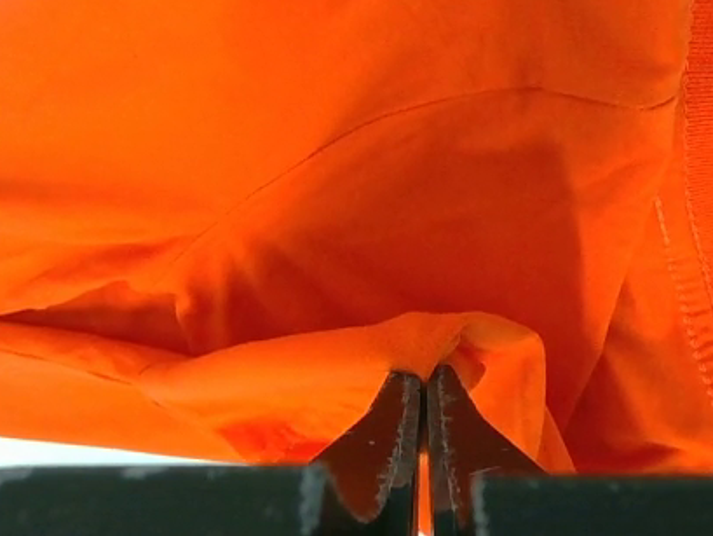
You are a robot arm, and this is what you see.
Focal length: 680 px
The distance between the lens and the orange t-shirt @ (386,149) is 0.201 m.
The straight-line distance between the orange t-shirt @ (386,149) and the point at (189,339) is 0.124 m.
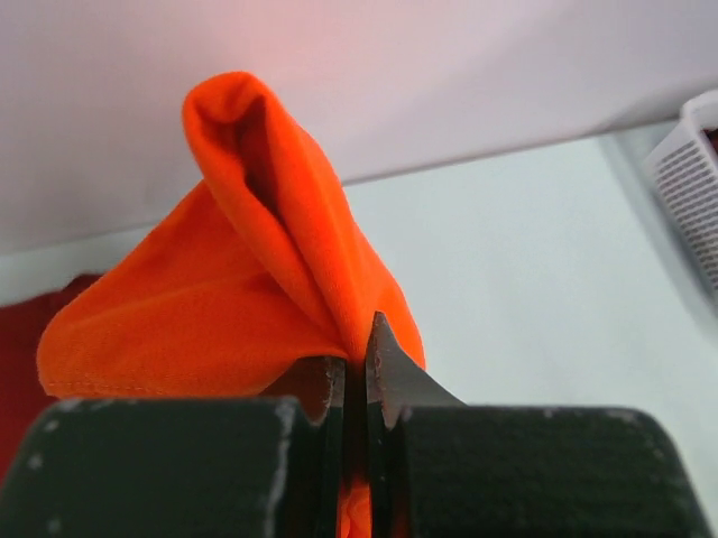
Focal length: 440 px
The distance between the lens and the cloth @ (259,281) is 0.119 m.
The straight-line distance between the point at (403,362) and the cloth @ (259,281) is 0.046 m.
